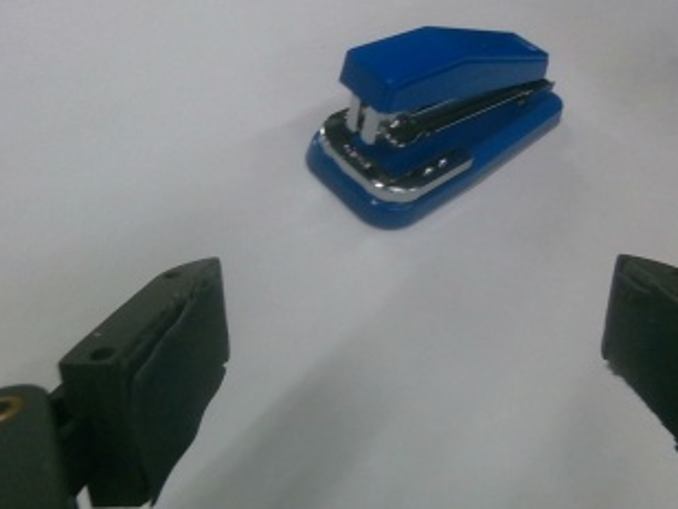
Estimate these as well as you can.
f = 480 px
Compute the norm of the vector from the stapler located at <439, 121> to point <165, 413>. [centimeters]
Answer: 15.6 centimeters.
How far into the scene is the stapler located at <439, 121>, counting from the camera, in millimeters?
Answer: 191 millimeters.
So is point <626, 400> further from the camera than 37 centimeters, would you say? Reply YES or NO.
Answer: NO.
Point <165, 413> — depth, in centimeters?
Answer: 7.4 centimeters.
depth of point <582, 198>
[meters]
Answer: 0.210 meters.
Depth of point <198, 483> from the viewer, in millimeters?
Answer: 128 millimeters.
